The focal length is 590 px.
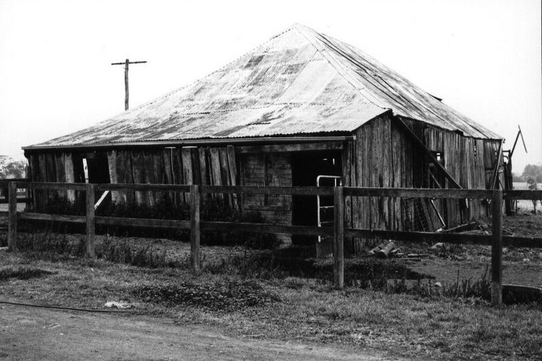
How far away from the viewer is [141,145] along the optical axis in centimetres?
1664

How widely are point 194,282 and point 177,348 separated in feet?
9.31

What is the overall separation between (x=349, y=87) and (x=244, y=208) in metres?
4.72

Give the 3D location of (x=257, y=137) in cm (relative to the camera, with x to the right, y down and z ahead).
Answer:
(-32, -106, 1438)

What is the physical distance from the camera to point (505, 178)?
30.4m

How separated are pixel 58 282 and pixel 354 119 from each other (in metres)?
8.34

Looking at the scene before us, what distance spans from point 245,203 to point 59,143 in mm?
7442

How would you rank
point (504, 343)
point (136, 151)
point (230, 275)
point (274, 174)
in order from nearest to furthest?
point (504, 343) → point (230, 275) → point (274, 174) → point (136, 151)

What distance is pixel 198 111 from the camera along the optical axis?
1912 cm

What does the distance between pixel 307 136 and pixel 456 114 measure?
1499 cm

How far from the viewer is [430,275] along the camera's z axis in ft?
32.2

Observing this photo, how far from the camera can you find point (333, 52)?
19734 millimetres

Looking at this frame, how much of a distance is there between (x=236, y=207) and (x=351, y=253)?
349 centimetres

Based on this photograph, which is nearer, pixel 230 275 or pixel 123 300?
pixel 123 300

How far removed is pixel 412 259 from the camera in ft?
39.9

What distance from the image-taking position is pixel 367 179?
14766 mm

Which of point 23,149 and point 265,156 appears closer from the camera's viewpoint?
point 265,156

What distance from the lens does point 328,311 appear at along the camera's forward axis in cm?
645

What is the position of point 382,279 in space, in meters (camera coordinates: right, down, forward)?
(1.46, 1.30, 7.69)

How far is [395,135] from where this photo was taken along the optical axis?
53.0ft

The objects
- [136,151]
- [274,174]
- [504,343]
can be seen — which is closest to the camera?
[504,343]

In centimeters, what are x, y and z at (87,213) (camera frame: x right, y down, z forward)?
(-319, 58, 1022)

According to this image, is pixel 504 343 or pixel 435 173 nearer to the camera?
pixel 504 343
